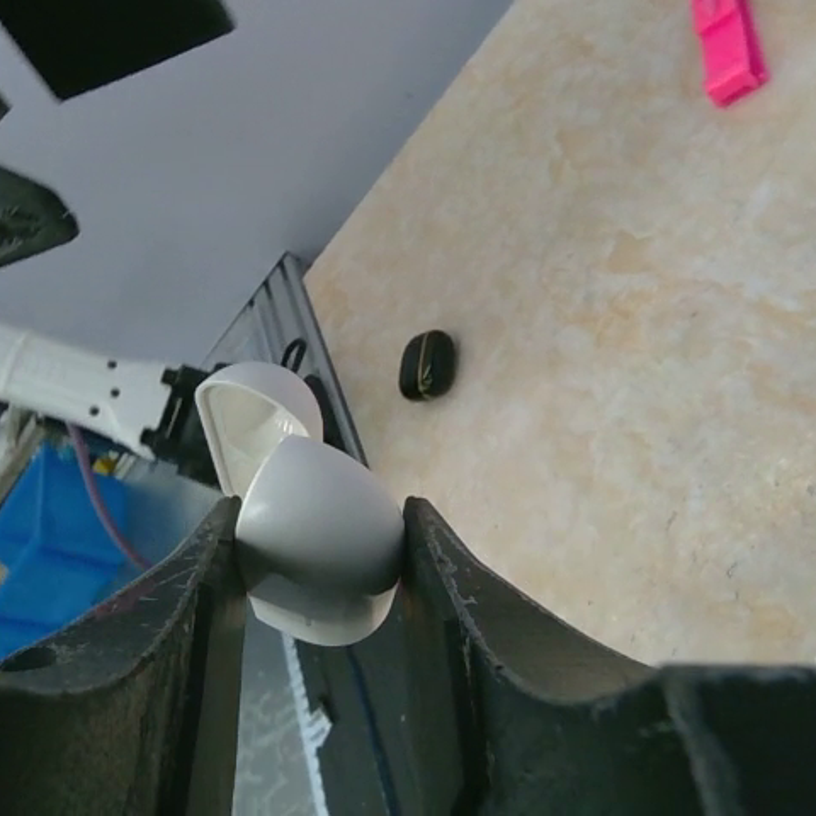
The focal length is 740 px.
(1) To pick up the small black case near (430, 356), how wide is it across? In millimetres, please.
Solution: 40mm
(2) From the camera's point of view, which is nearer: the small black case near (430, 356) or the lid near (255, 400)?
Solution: the lid
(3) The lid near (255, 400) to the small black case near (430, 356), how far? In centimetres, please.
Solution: 40cm
